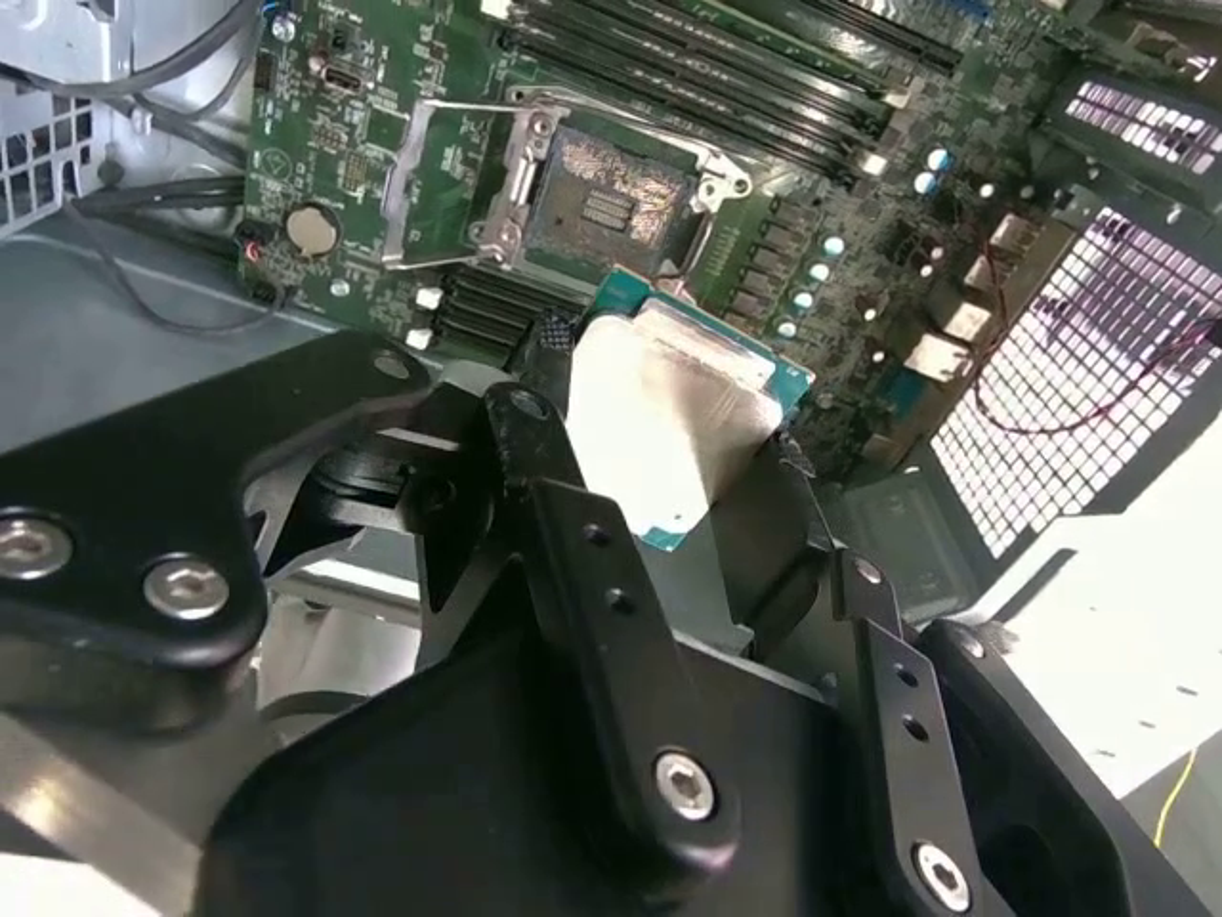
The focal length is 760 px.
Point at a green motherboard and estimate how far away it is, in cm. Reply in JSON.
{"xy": [787, 161], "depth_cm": 29.8}
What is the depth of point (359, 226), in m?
0.318
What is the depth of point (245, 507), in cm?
7.6
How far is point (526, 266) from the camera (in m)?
0.324
